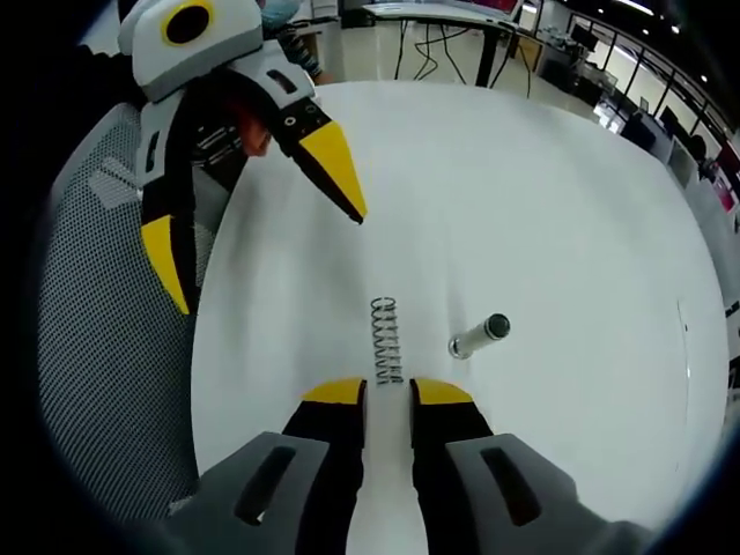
**Question:** Looking at this photo, what's the depth of the pin at (479, 335)? Give it in inches. A rough figure will do. Return JSON.
**Answer:** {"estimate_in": 4}

**Question:** Is pixel (202, 322) nearer to the point the photo was taken from than pixel (422, 393)? Return JSON.
**Answer:** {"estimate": false}

**Question:** Range to pixel (510, 216)? Give it in inches. A rough figure will do. Return JSON.
**Answer:** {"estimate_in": 8}

